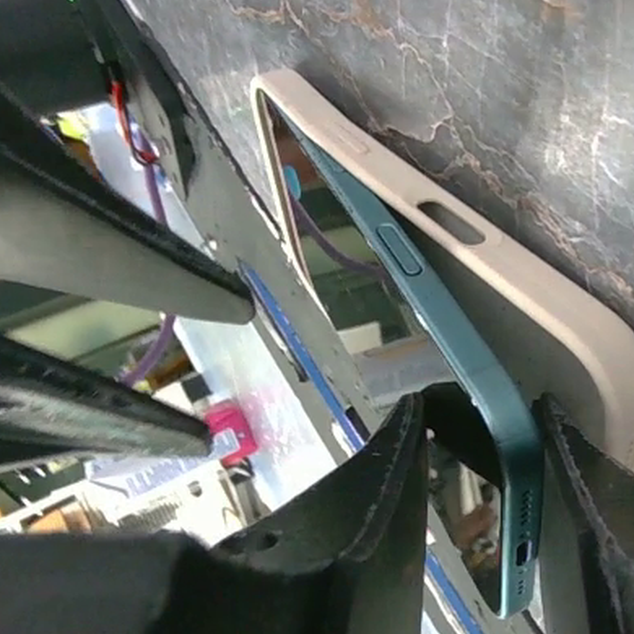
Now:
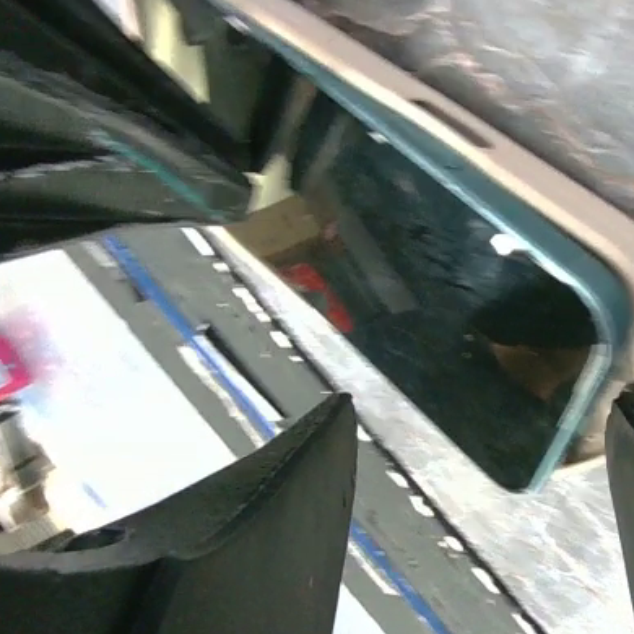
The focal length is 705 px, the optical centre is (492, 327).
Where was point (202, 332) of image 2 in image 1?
[346, 411]
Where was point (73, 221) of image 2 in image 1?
moved
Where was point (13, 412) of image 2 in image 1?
[246, 475]
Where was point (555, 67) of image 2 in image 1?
[530, 161]
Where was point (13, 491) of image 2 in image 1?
hidden
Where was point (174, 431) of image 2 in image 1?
hidden
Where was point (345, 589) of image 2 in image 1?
out of view
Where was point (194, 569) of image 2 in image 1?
on the gripper
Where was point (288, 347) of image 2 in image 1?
hidden
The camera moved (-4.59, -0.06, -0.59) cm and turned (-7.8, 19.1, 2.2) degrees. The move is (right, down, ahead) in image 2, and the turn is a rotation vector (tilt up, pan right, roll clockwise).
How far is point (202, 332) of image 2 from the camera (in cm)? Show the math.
In image 1: (346, 411)
Lens distortion: small
Without the rotation = (346, 411) rotated by (7.8, -19.1, -2.2) degrees = (76, 330)
Shift in x = 76 - 202 = -126 px
Pixels from centre = 76 - 492 = -416 px
Depth = (focal length * move right - pixels from centre * move ahead) / shift = (705 * (-4.59) - (-416) * (-0.59)) / (-126) = (-3235.95 - 245.44) / (-126) = -3481.39 / (-126) = 27.6 cm
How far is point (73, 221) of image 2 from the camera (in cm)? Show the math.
In image 1: it moved, so can't triangulate
Depth by eye: about 14.8 cm
